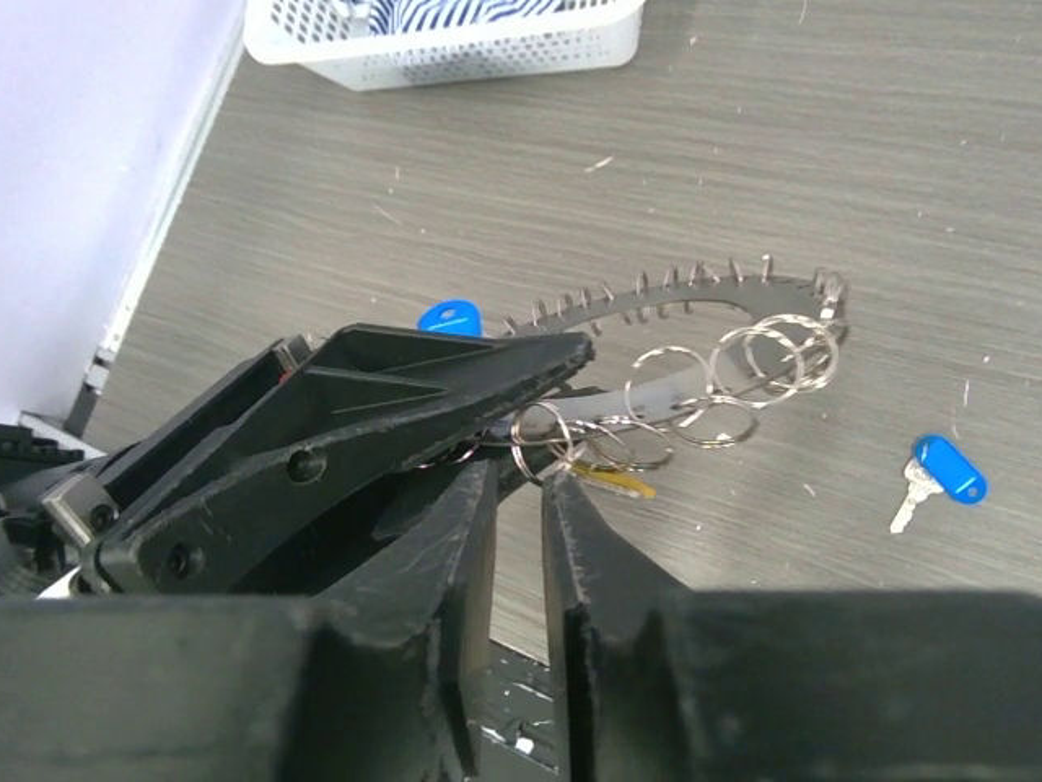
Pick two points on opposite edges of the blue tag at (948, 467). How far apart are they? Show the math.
Actual size: about 5.1 cm
Edge pixels: (919, 438), (981, 500)
Size in pixels = sqrt((981 - 919)^2 + (500 - 438)^2) = 88 px
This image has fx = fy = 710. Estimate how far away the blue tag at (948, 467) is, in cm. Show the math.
Distance = focal length * actual size / size in pixels = 710 * 5.1 / 88 = 41.1 cm
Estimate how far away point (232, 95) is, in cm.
72.2
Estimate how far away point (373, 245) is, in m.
0.623
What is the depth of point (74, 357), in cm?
73.8
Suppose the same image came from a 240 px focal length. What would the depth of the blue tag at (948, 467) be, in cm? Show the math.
Distance = focal length * actual size / size in pixels = 240 * 5.1 / 88 = 13.9 cm
